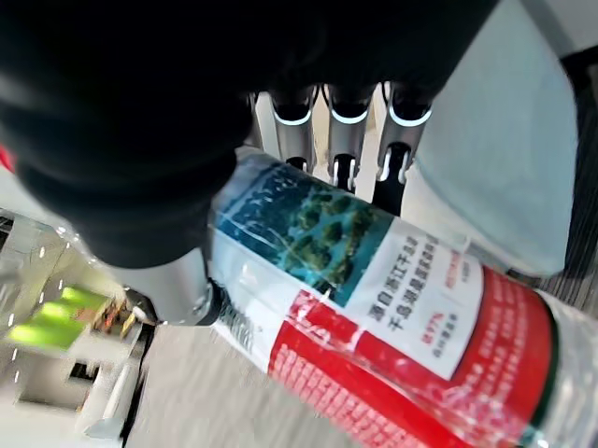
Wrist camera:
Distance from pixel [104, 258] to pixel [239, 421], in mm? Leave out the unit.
1330
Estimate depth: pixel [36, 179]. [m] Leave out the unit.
0.048
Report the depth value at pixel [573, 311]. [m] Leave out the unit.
0.088
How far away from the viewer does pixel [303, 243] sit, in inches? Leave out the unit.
3.5
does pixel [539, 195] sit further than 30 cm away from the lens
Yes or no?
Yes
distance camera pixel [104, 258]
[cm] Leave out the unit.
6.8
